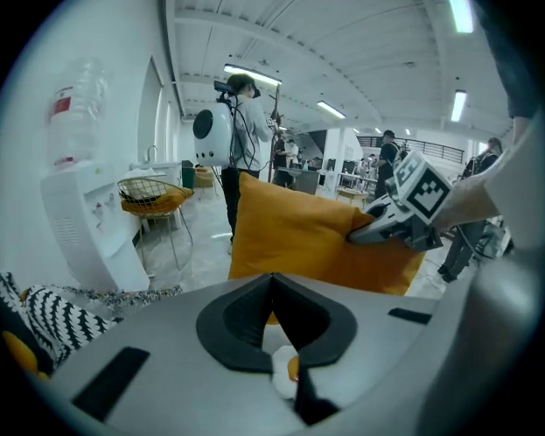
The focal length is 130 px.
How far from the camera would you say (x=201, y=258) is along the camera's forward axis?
1066 mm

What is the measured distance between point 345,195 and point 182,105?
556.4 centimetres

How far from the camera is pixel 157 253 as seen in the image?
39.45 inches

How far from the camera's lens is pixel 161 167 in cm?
109.9

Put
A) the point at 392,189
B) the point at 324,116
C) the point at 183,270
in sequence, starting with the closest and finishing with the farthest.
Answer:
1. the point at 392,189
2. the point at 183,270
3. the point at 324,116

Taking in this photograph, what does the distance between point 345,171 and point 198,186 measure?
5220mm

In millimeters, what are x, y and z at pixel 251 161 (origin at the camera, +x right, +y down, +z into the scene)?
(-150, -404, 888)

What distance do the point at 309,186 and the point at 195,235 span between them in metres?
2.111

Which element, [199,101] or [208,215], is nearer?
[208,215]

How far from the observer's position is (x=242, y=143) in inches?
32.09

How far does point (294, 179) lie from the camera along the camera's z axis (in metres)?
2.692

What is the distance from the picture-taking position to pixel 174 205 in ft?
2.502

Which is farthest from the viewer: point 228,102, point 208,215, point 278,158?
point 278,158

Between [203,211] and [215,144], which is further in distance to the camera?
[203,211]

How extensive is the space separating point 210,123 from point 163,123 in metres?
3.087

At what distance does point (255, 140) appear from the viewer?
33.47 inches

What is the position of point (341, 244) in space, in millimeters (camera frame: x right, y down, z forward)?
(122, 48, 217)

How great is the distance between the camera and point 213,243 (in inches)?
51.12

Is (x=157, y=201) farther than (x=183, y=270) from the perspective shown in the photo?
No

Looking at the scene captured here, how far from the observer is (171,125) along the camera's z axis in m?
2.620

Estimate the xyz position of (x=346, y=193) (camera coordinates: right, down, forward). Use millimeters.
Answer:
(1586, -519, 2565)

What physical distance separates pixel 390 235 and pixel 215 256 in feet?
4.026

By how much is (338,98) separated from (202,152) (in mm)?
4150
